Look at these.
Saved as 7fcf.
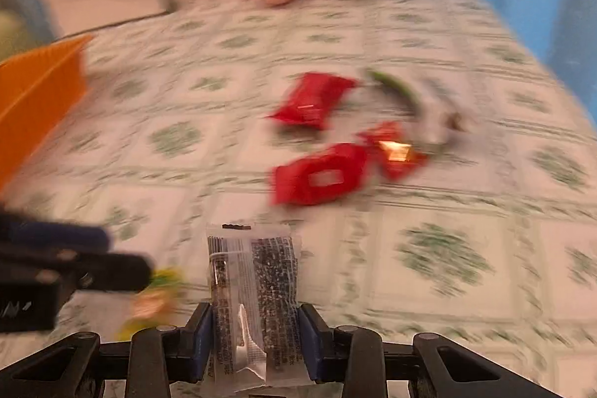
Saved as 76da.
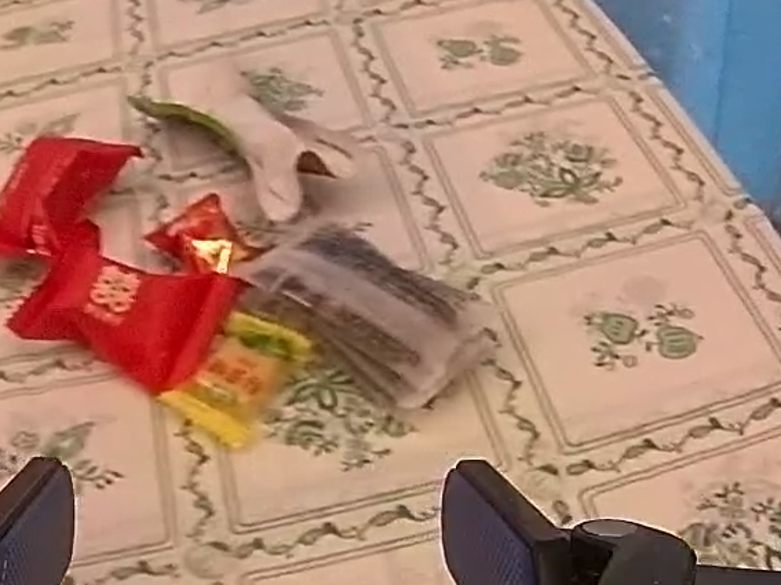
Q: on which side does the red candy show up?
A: Left.
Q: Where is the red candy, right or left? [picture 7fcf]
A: Right.
